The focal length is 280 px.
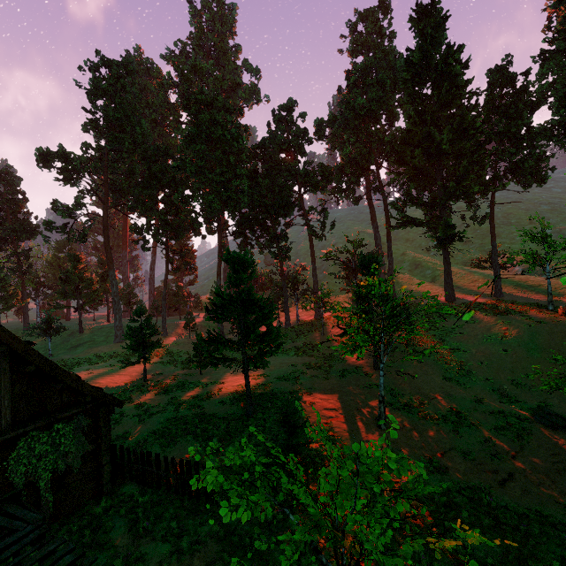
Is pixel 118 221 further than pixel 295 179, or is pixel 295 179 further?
pixel 118 221

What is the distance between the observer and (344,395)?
17281 millimetres

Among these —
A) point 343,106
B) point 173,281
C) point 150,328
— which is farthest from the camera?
point 173,281

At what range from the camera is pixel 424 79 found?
108 feet

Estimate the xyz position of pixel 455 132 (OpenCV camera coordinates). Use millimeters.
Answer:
(17456, -15302, 28719)

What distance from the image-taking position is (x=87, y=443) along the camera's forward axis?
35.4ft

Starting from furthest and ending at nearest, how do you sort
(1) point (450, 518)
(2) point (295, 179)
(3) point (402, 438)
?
1. (2) point (295, 179)
2. (3) point (402, 438)
3. (1) point (450, 518)

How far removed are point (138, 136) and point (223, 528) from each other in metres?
40.8

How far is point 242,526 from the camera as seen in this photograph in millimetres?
8461

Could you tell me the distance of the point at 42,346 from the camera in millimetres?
35906

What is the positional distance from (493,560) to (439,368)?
14.3m

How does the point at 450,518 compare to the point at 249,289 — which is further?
the point at 249,289

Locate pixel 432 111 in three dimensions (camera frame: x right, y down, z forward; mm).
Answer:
(16710, -19189, 31734)

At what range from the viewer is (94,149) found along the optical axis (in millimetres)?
35906

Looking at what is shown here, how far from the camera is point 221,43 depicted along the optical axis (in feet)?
165

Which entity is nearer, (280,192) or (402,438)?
(402,438)

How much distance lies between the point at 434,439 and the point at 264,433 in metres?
7.99

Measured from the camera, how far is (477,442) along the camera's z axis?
13.1 meters

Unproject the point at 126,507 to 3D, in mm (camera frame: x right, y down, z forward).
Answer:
(-5563, 7990, 10086)

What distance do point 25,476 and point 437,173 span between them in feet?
127

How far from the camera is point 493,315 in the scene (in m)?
24.2

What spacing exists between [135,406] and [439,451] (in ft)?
56.4

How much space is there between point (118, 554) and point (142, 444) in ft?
19.6
